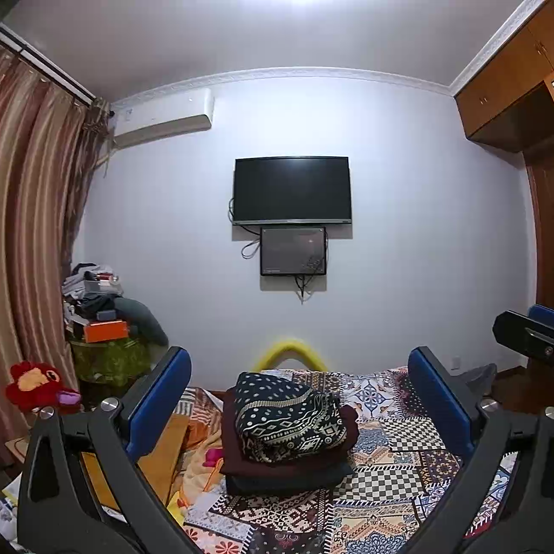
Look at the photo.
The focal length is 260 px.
> Please estimate how far the black TV at (297, 189) lies from the maroon garment at (235, 464). Reply in plain English.
I'd say 148.8 cm.
> Can you estimate how long the black TV at (297, 189) is? Reply in plain English.
My estimate is 73.5 cm.
> Which is at a greater distance from the camera, the black TV at (297, 189) or the maroon garment? Reply in plain English.
The black TV.
> Estimate how far from the lens the patchwork bedspread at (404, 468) is. Reply in plain English.
About 45.9 cm from the camera.
